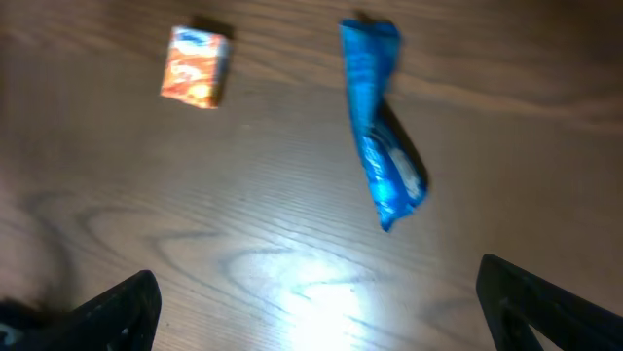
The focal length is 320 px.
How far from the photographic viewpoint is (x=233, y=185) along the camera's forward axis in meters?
0.360

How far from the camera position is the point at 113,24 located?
1.205 feet

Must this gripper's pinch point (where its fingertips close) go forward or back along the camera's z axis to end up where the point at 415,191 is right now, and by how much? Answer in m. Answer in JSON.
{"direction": "forward", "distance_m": 0.192}

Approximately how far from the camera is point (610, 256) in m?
0.283

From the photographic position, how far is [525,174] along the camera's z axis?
29.0cm

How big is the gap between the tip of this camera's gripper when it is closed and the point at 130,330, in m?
0.048

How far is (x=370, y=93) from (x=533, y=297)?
0.713 feet

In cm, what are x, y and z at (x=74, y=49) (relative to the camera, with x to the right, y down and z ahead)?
(-28.8, -15.3, 38.4)

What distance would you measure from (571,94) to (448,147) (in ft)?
0.361

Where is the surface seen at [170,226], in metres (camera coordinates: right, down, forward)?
(-0.169, 0.065, 0.387)

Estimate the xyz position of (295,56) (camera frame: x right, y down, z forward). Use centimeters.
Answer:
(-1.4, -12.1, 32.4)

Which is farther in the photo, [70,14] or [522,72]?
[70,14]

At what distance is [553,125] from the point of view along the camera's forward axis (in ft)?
0.919

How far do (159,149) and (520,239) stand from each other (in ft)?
1.308

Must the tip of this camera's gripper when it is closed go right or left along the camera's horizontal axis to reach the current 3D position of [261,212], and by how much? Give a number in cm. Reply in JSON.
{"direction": "left", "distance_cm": 5.3}

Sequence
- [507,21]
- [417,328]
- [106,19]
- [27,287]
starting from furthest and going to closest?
[27,287], [106,19], [417,328], [507,21]

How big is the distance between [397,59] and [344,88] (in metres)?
0.057

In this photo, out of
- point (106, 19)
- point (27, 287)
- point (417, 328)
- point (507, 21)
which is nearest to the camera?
point (507, 21)

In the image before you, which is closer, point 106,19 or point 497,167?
point 497,167

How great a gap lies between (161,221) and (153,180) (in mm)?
52

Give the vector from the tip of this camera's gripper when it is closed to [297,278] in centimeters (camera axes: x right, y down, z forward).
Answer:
(-1.2, 8.3, 26.2)

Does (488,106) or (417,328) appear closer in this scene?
(488,106)

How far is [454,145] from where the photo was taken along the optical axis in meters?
0.301

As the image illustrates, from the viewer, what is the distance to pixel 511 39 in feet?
0.913

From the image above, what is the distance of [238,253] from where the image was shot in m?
0.371

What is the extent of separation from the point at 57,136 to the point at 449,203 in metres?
0.482

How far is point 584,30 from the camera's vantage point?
266 millimetres
